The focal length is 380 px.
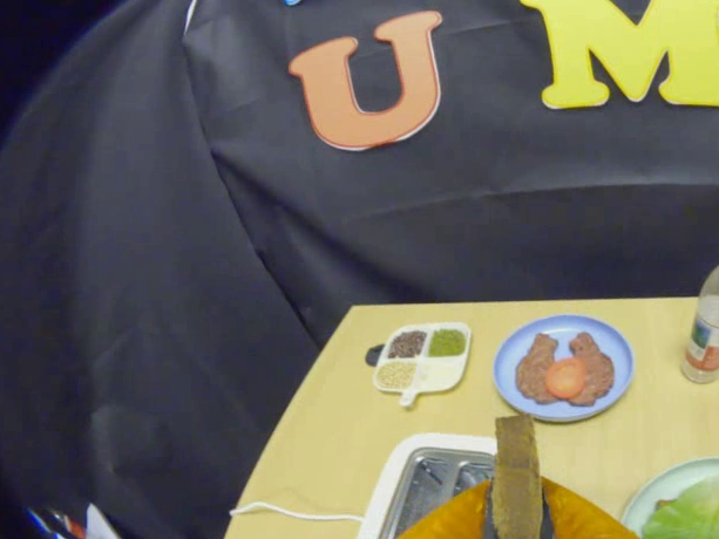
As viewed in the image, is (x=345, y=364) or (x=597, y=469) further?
(x=345, y=364)

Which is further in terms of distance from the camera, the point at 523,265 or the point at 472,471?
the point at 523,265

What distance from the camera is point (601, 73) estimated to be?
1.514 feet

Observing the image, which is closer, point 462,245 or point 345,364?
point 345,364

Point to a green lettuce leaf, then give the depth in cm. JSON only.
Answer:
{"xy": [706, 520], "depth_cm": 16.0}

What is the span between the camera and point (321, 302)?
1015 mm

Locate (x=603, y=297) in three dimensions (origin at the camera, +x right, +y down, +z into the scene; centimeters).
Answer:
(50.8, 5.9, 67.4)

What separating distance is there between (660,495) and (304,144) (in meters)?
0.913

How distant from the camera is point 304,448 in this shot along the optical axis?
0.556 m

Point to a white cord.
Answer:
(286, 512)

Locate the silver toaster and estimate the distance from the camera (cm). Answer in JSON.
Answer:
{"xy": [429, 485], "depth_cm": 28.0}

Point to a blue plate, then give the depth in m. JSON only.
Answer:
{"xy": [510, 356], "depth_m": 0.519}

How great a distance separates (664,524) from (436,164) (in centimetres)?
74.1

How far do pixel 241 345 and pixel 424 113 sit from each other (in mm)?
728

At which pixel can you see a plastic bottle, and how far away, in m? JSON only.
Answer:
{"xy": [716, 318], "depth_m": 0.276}

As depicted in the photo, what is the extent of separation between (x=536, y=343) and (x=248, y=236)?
746 millimetres

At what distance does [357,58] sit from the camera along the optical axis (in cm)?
63.6

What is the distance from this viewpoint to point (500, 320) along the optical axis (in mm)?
624

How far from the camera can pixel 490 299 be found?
0.808 metres

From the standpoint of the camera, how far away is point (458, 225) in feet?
2.458

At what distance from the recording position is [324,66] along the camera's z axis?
2.191 ft

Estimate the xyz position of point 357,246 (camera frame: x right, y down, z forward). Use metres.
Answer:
(-0.007, -0.059, 0.869)
